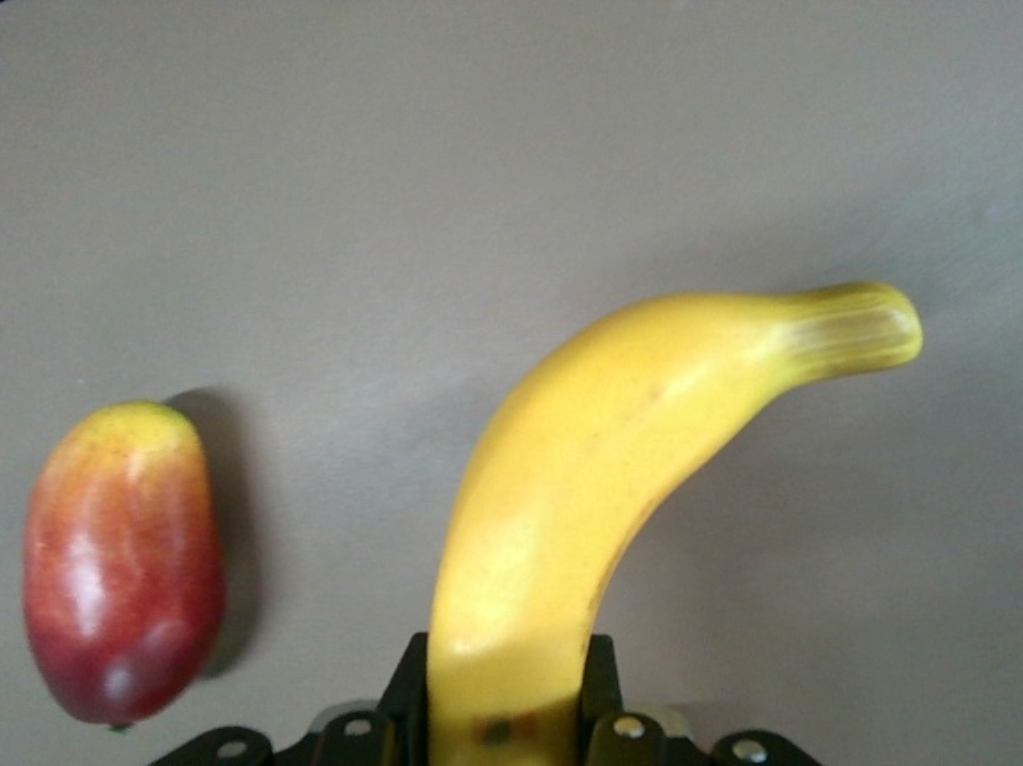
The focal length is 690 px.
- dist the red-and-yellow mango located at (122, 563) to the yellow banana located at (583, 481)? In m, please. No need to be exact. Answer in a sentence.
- The Euclidean distance from the red-and-yellow mango located at (122, 563) to the yellow banana located at (583, 481) measures 0.19 meters.
